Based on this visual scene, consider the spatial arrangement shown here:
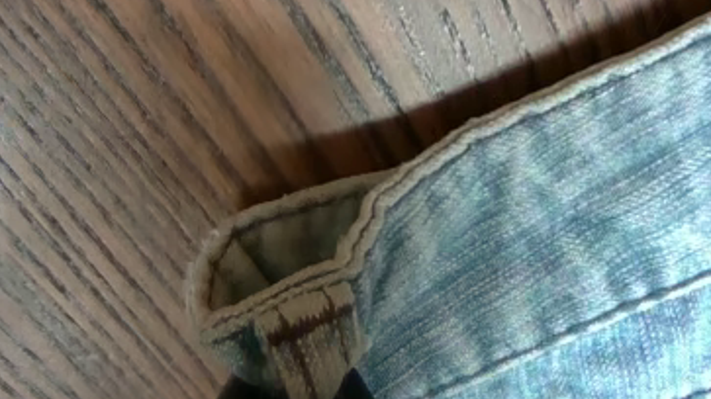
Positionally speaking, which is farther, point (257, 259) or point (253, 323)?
point (257, 259)

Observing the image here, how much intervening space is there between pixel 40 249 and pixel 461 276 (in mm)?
68

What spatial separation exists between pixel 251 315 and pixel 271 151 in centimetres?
2.9

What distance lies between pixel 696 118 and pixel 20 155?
10.3cm

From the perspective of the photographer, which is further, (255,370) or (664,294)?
(664,294)

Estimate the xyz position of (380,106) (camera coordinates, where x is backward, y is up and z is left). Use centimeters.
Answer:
(-10.1, 1.5, -0.4)

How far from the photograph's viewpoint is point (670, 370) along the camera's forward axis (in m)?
0.119

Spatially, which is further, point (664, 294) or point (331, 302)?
point (664, 294)

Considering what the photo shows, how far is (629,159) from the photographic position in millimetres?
101

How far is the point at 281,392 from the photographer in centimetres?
7.8

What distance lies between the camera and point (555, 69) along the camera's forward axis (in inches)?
4.09

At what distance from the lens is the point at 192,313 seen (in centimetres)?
10.3

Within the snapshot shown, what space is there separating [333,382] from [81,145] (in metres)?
0.052

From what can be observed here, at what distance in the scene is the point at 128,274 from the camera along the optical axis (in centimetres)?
10.5

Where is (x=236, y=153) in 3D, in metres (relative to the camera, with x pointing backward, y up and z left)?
(-0.100, 0.007, 0.019)

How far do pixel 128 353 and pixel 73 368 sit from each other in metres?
0.010

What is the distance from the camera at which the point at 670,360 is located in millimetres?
118

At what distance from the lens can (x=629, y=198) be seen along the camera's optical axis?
0.103 meters

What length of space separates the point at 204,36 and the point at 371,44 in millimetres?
25

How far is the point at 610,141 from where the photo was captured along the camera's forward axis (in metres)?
0.100

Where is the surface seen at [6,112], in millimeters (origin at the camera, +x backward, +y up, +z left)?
(-90, 13, 52)
